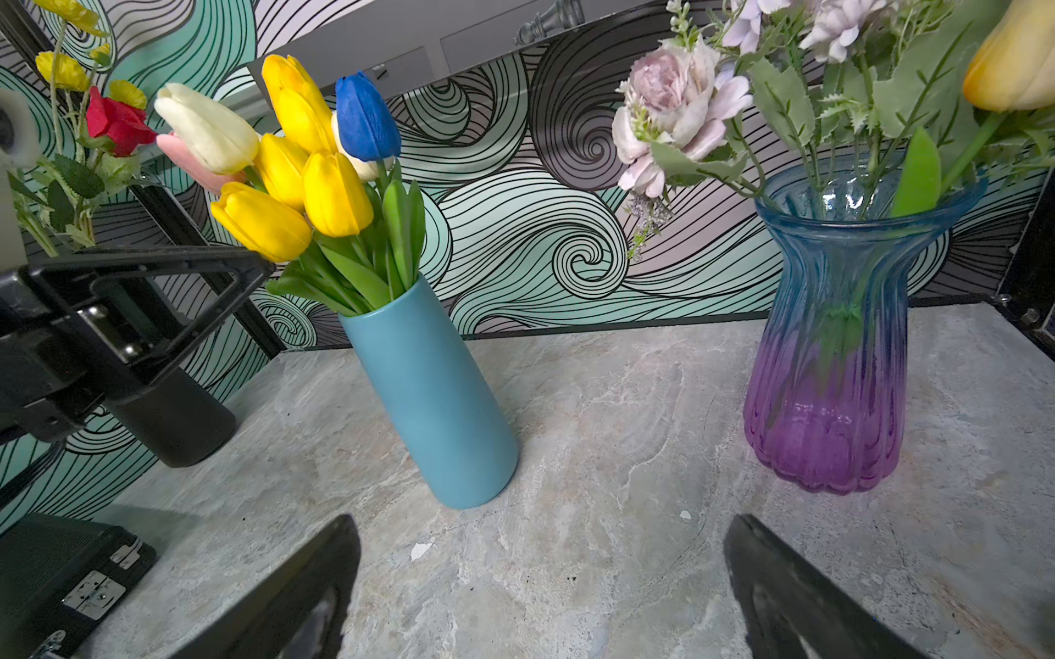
Input: If something struck the yellow tulip bud at column 338, row 207 on its right as seen in the photo, would the yellow tulip bud at column 338, row 207 move toward the middle or the edge of the frame?
Output: the edge
Input: When resizing the outline of the yellow tulip bud at column 338, row 207 to match the blue vase at column 412, row 351, would a scale factor below 1 be an error?
Output: yes
Input: To describe the blue vase at column 412, row 351 compared to the yellow tulip bud at column 338, row 207 in real life, which word is inaccurate, smaller or bigger?
Output: smaller
